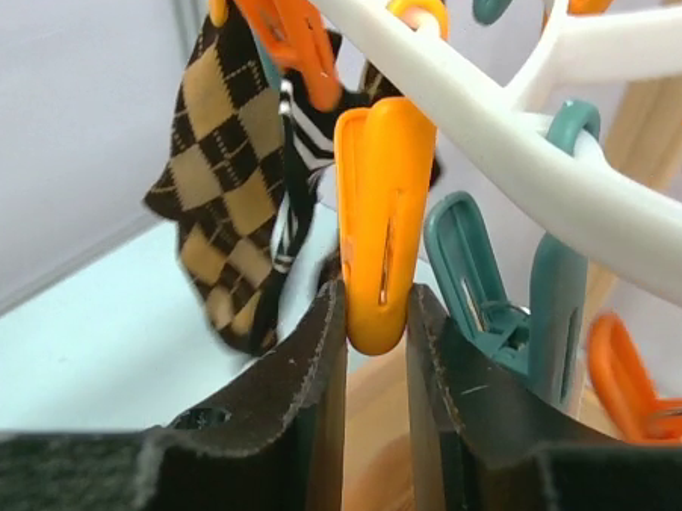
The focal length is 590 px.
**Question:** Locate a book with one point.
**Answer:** Not in frame.

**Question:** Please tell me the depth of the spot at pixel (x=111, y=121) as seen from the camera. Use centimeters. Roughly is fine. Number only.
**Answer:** 77

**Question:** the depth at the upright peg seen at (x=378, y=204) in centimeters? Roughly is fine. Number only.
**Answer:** 13

